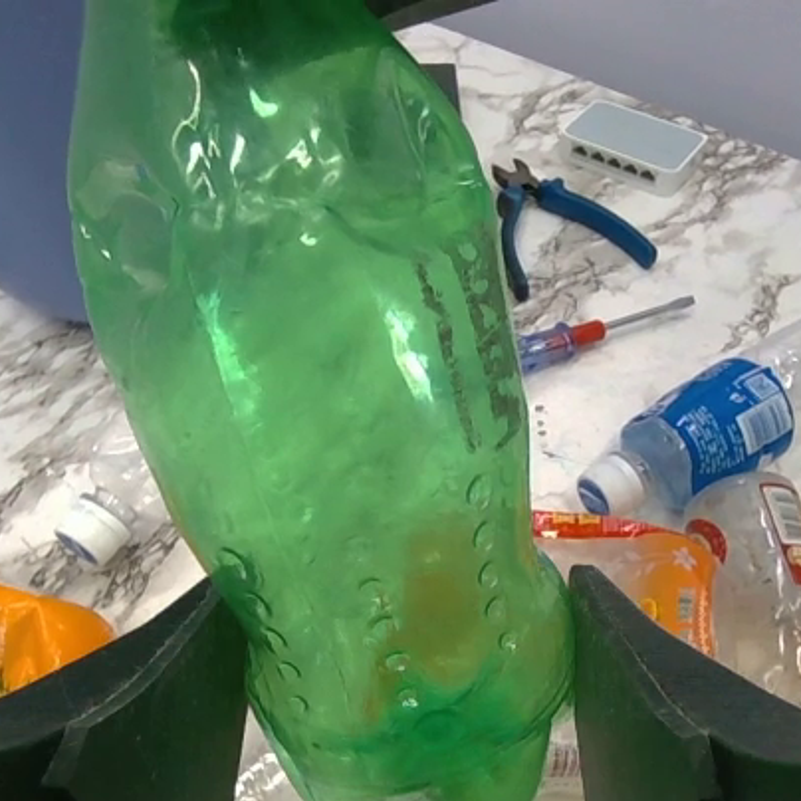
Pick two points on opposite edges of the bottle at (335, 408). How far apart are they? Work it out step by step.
True size ≈ 5.2 cm
Edges: (142, 445), (518, 375)
Size in the image = sqrt((518 - 142)^2 + (445 - 375)^2) = 382 px
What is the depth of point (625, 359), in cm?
50.3
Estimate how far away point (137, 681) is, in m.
0.09
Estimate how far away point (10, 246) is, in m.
0.43
